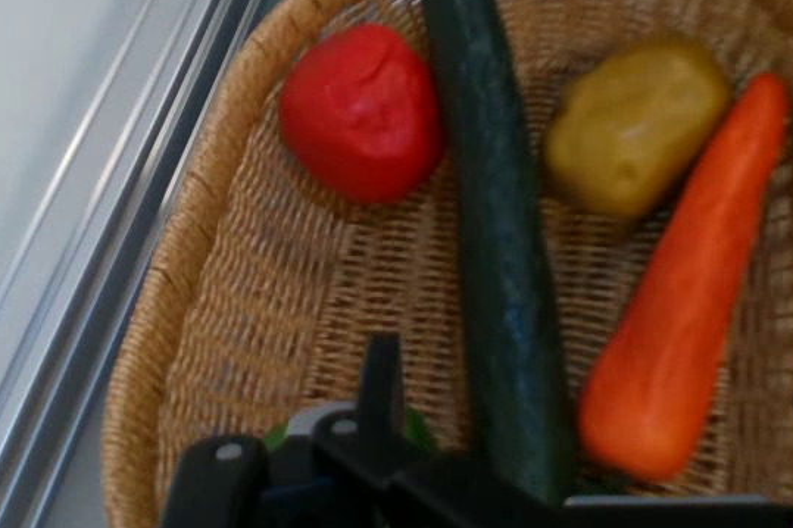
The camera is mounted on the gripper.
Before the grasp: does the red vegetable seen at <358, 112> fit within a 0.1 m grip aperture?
Yep
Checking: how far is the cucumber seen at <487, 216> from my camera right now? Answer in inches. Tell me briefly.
The cucumber seen at <487, 216> sits 13 in from the camera.
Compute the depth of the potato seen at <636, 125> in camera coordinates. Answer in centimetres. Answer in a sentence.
In camera coordinates, the potato seen at <636, 125> has a depth of 35 cm.
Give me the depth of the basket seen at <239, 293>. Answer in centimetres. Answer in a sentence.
Relative to the camera, the basket seen at <239, 293> sits at a depth of 38 cm.
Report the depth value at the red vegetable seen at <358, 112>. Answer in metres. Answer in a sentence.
Looking through the camera, the red vegetable seen at <358, 112> is about 0.37 m away.
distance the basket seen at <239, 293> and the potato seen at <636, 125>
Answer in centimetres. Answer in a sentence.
The segment joining the basket seen at <239, 293> and the potato seen at <636, 125> has a length of 18 cm.
